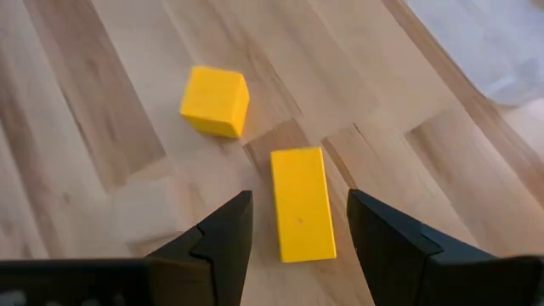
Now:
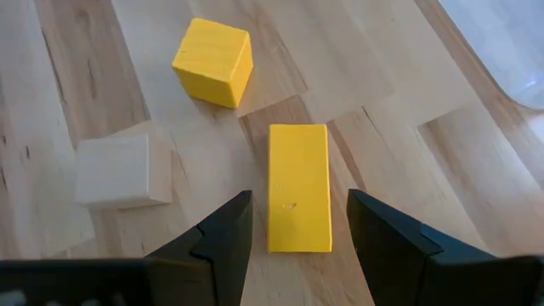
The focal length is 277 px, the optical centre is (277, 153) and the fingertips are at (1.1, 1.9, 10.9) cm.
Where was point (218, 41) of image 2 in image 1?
[218, 86]
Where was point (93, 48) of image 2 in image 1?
[107, 96]
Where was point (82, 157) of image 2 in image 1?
[114, 198]
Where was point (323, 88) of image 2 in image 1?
[315, 110]
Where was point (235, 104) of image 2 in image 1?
[238, 135]
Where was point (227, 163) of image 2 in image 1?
[238, 187]
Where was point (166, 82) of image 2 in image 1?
[174, 120]
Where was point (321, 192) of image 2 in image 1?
[322, 206]
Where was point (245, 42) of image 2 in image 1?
[240, 84]
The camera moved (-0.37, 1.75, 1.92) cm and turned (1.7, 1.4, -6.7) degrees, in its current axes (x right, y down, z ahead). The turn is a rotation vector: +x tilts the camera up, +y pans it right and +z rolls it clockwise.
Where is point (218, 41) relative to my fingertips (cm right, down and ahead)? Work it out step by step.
Same point in image 1: (218, 86)
Lens distortion: small
With the camera's turn undone = (218, 86) rotated by (-1.7, -1.4, 6.7) degrees = (219, 88)
Shift in y = 88 - 41 = 47 px
Pixels from centre = 88 - 153 = -65 px
Depth = (focal length · move down - pixels from centre · move ahead) / shift = (277 · 1.75 - (-65) · 1.92) / 47 = (484.75 - (-124.8)) / 47 = 609.55 / 47 = 13.0 cm
Right of the camera = (x - centre x) · depth / focal length = (218 - 277) · 13.0 / 277 = -2.8 cm
Down from the camera = (y - centre y) · depth / focal length = (41 - 153) · 13.0 / 277 = -5.3 cm
Offset = (right, down, depth) - fingertips = (-2.8, -5.3, 13.0) - (1.1, 1.9, 10.9) = (-3.9, -7.2, 2.1) cm
Is that point where the fingertips would close? no
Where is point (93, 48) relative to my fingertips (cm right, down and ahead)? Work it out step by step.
Same point in image 1: (107, 96)
Lens distortion: small
With the camera's turn undone = (107, 96) rotated by (-1.7, -1.4, 6.7) degrees = (106, 84)
Shift in y = 84 - 48 = 36 px
Pixels from centre = 84 - 153 = -69 px
Depth = (focal length · move down - pixels from centre · move ahead) / shift = (277 · 1.75 - (-69) · 1.92) / 36 = (484.75 - (-132.48)) / 36 = 617.23 / 36 = 17.1 cm
Right of the camera ≈ -11.5 cm
Down from the camera ≈ -6.6 cm
Offset = (right, down, depth) - fingertips = (-11.5, -6.6, 17.1) - (1.1, 1.9, 10.9) = (-12.6, -8.5, 6.2) cm
Is that point where the fingertips would close? no
